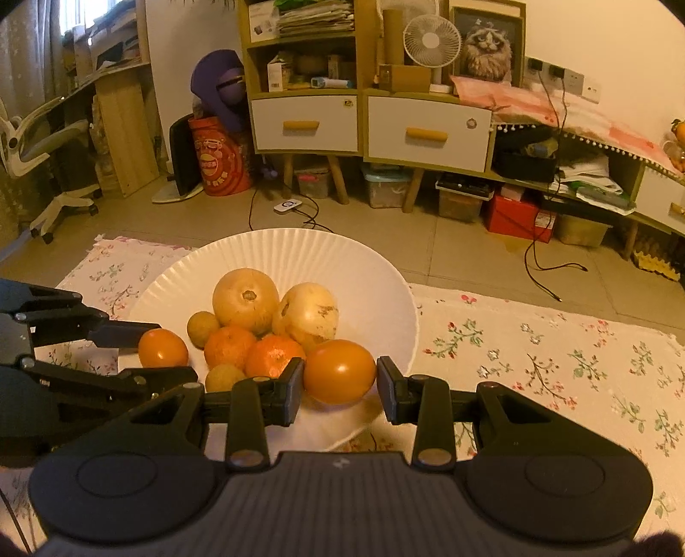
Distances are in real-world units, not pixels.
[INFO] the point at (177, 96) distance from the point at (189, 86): 0.10 meters
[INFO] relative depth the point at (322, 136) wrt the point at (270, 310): 0.70 meters
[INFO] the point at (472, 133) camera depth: 0.77 meters
